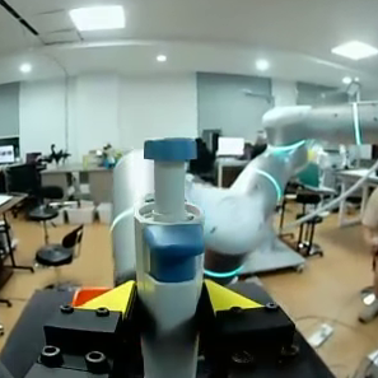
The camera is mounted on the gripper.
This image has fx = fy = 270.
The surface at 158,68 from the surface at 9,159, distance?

about 3.60 m

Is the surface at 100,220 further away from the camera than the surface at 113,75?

nope

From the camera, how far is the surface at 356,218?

about 3.63 m

